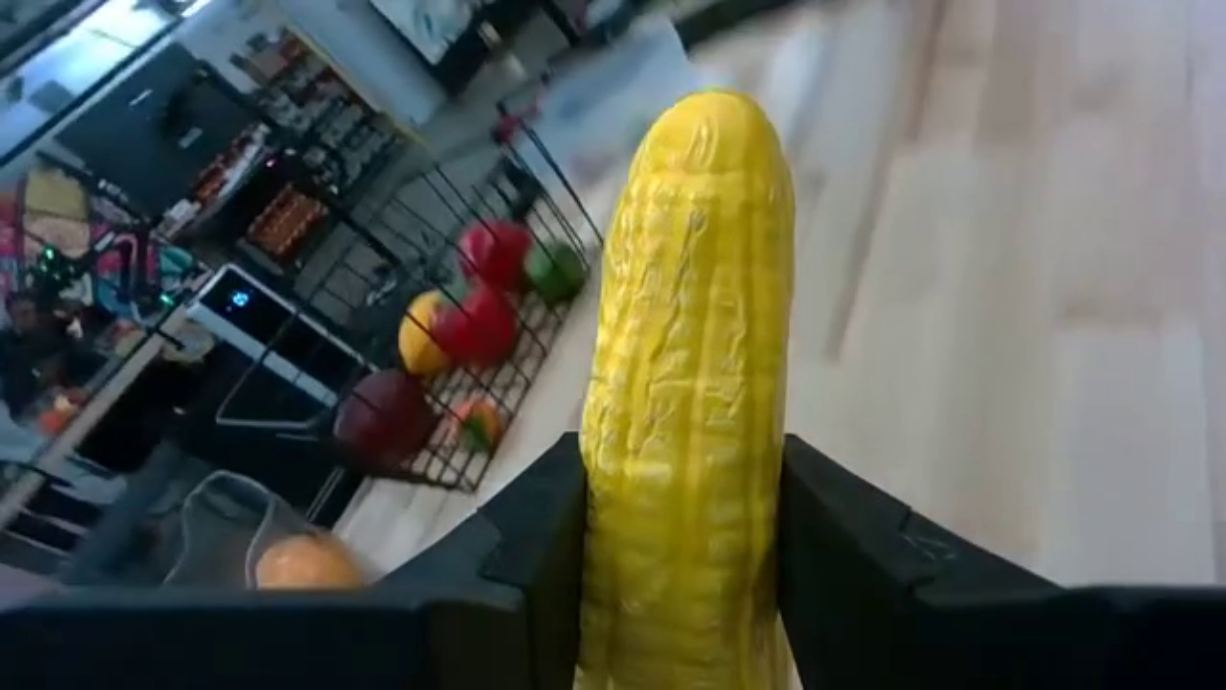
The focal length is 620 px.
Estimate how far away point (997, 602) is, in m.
0.05
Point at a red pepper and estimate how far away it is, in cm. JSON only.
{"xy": [474, 328], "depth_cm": 48.6}
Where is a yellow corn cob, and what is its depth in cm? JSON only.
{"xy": [682, 411], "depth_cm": 8.3}
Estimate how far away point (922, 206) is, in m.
0.34
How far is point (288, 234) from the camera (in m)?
3.72
